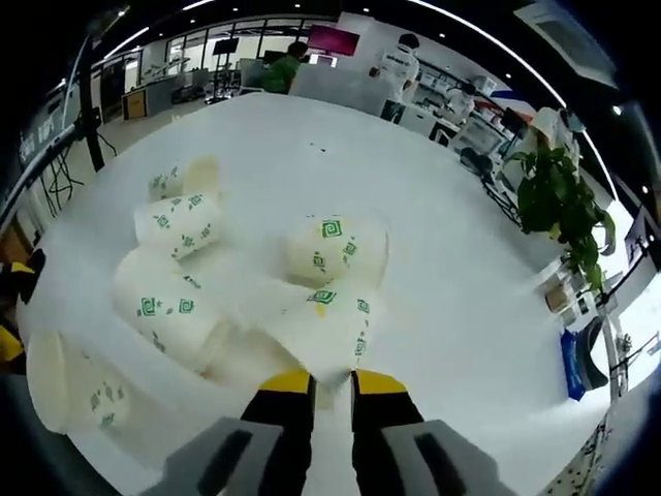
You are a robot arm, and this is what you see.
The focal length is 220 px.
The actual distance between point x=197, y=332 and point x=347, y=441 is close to 5.4 in.
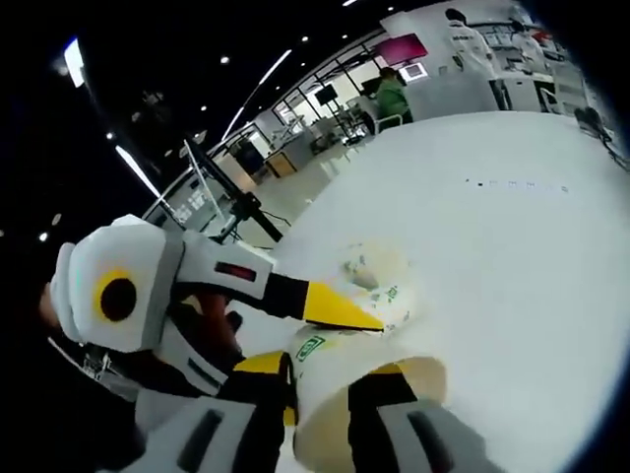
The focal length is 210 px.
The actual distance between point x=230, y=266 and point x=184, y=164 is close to 242.0 in.
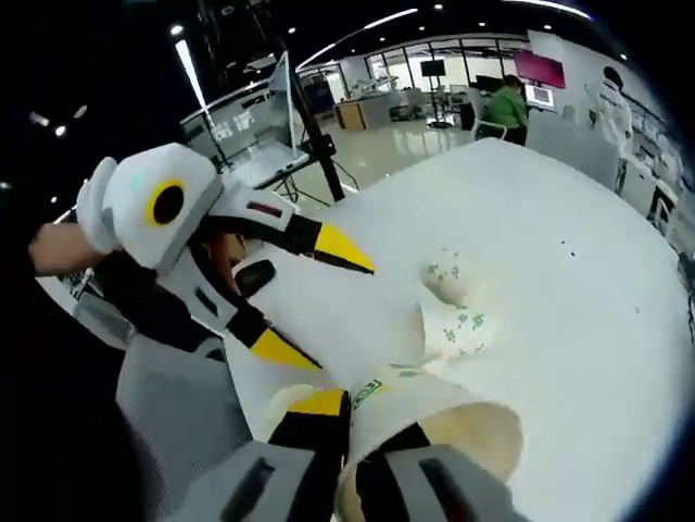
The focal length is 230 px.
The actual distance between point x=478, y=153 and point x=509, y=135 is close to 53.9 in.
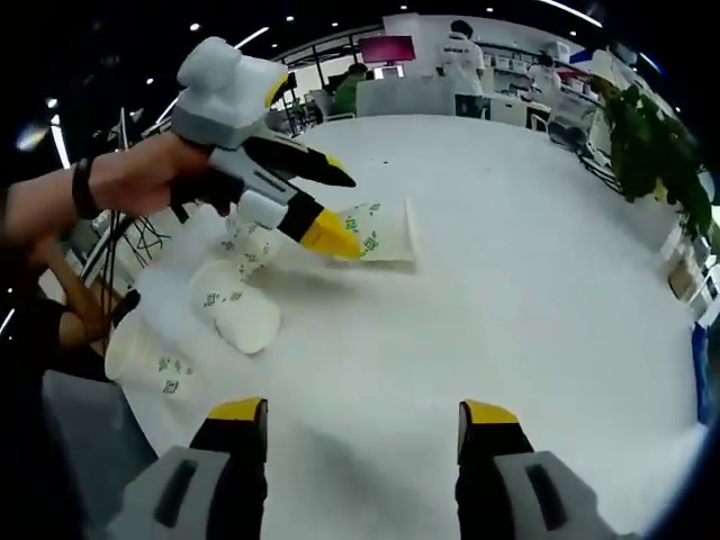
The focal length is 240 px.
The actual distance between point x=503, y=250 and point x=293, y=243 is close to 10.5 in.
